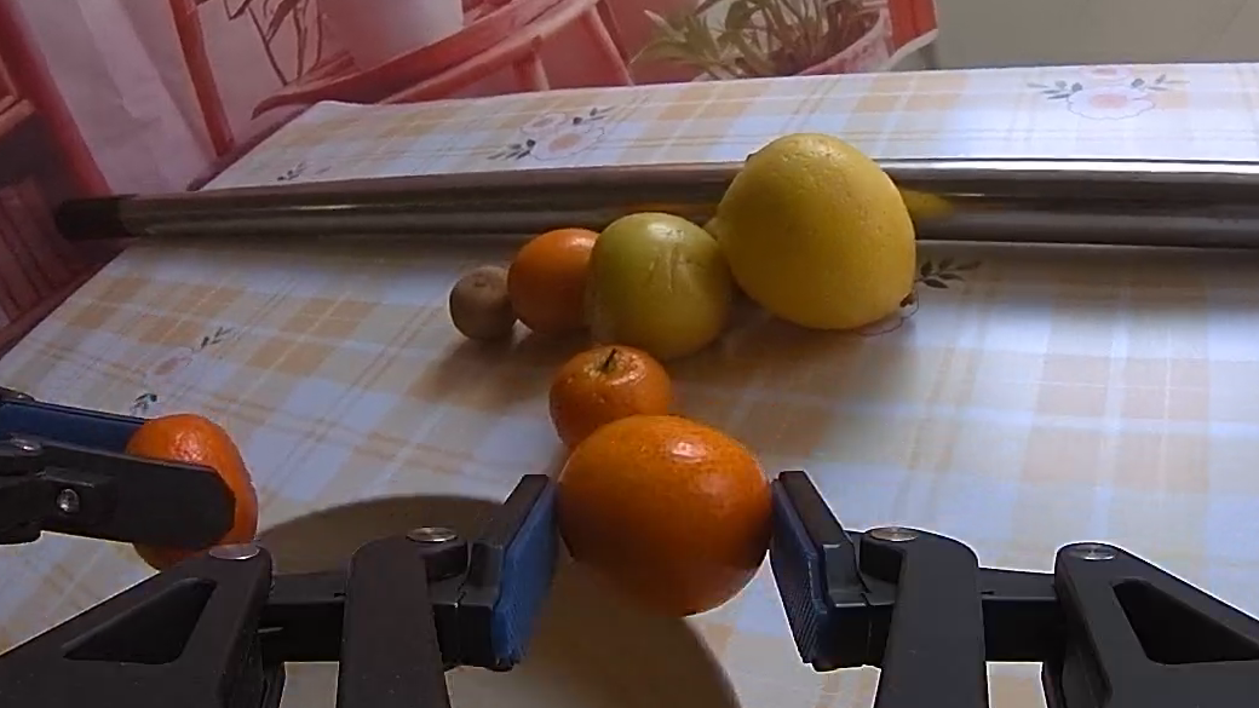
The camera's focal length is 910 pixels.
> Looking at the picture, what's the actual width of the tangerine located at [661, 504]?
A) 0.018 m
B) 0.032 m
B
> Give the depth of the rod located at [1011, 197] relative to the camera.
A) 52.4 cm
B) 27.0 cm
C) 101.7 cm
B
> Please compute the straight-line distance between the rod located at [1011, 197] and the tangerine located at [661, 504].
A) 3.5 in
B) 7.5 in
B
